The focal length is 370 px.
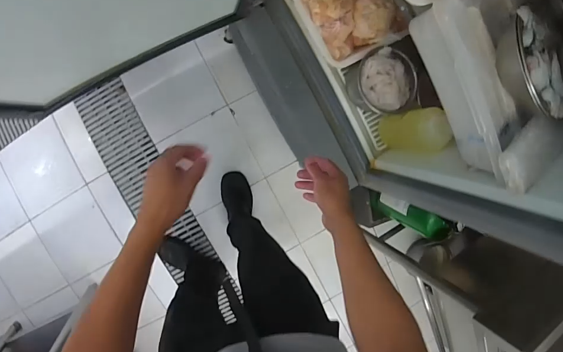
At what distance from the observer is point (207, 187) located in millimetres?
1280

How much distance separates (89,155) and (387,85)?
3.331 ft

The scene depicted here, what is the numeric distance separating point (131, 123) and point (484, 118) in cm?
112.9

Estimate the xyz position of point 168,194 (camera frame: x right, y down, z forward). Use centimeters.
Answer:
(-14.2, 2.3, 44.2)

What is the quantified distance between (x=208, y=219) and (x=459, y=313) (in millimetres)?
908

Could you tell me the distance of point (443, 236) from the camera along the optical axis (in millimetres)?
958

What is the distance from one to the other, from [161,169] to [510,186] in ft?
1.49

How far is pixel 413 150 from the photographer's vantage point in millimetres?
687

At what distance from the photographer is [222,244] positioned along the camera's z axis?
127.4cm

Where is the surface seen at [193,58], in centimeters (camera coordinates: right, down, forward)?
(-31.0, -41.6, 121.6)

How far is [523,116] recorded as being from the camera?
420mm

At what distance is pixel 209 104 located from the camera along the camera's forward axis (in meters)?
1.24

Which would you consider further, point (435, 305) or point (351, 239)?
point (435, 305)

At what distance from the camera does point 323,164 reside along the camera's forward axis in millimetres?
658

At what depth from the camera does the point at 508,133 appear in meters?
0.42

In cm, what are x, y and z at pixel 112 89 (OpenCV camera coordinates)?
(-60.5, -30.9, 118.2)

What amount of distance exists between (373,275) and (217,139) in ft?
2.93

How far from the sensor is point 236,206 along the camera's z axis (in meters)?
1.26

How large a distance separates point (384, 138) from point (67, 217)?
1.12 meters
